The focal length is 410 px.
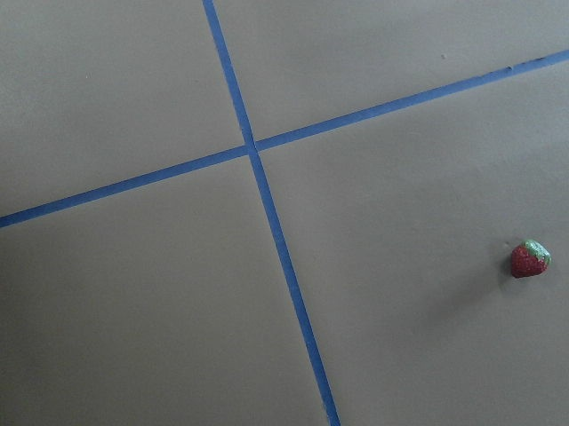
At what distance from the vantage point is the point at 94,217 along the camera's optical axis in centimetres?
39.3

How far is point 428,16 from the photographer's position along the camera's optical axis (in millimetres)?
410

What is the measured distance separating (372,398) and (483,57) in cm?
34.6

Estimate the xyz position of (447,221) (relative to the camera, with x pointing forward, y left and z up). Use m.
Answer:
(0.394, -0.155, -0.006)

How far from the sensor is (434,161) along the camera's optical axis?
1.307 ft

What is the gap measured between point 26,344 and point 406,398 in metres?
0.36

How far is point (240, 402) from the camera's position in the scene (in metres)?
0.38

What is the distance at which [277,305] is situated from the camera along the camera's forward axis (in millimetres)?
388

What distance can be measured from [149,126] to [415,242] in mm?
278

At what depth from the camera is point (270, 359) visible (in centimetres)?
38.4

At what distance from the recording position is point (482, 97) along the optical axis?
1.323 feet

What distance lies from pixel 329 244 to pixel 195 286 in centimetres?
13.2

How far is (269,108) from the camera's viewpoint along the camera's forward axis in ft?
1.32

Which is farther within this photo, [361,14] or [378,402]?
[361,14]

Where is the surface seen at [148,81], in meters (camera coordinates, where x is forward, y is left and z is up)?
(0.403, 0.133, 0.131)

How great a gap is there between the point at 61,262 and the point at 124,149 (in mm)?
122

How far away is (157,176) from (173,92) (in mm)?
83

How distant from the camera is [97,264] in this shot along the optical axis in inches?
15.34

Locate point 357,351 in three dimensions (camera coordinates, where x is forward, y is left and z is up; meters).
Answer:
(0.385, -0.068, -0.127)

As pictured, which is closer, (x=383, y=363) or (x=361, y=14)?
(x=383, y=363)
